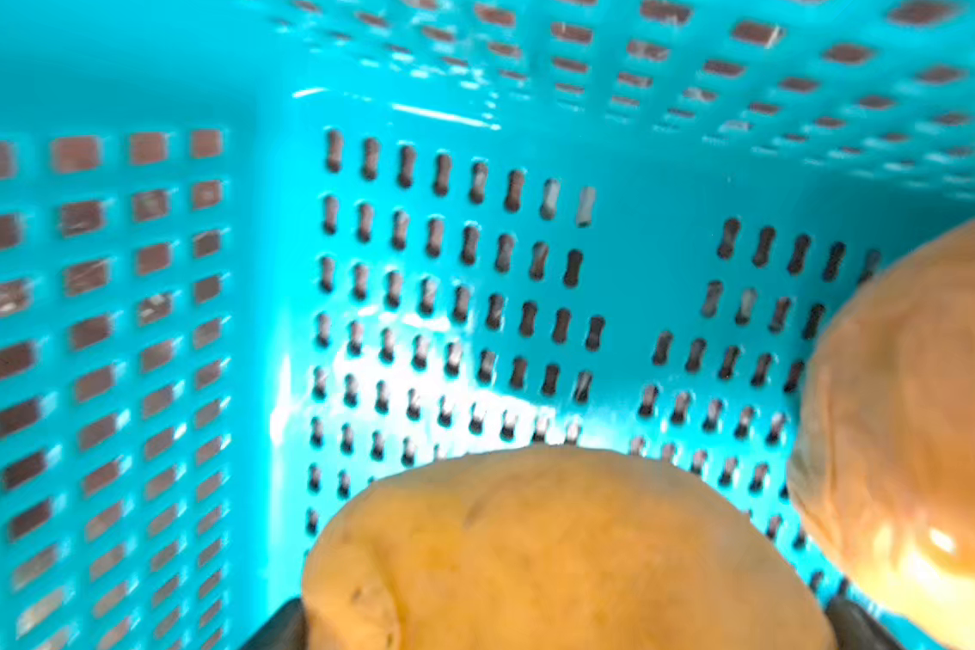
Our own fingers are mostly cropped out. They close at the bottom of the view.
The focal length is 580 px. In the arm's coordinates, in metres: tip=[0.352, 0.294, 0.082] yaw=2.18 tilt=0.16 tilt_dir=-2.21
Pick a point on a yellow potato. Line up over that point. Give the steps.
Yellow potato: at (570, 642)
Going straight down, the gripper lands at: (582, 409)
Offset right in the image ≈ 0.001 m
Offset up in the image ≈ 0.015 m (measured parallel to the ground, though from here the point appears below the landing spot)
Image right, in the arm's axes = (cos(yaw), sin(yaw)) = (cos(2.18), sin(2.18)) = (-0.572, 0.820)
Image up, in the arm's axes = (-sin(yaw), cos(yaw)) = (-0.820, -0.572)
Move = offset right × image right + offset up × image up = 0.001 × (-0.572, 0.820) + 0.015 × (-0.820, -0.572) = (-0.013, -0.008) m
Goal = tip + move = (0.352, 0.294) + (-0.013, -0.008) = (0.339, 0.286) m
Length of the move = √((-0.013)² + (-0.008)²) = 0.015 m
Lined up to begin with (within 0.02 m)? 0.015 < 0.02, so yes
